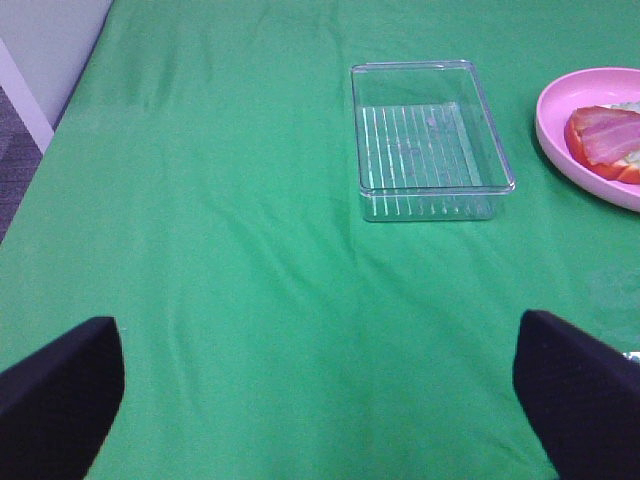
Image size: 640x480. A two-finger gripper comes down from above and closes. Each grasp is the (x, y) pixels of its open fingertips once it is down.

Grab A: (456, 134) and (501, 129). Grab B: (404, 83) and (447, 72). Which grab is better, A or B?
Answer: A

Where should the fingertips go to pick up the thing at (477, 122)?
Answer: [[454, 136], [500, 121]]

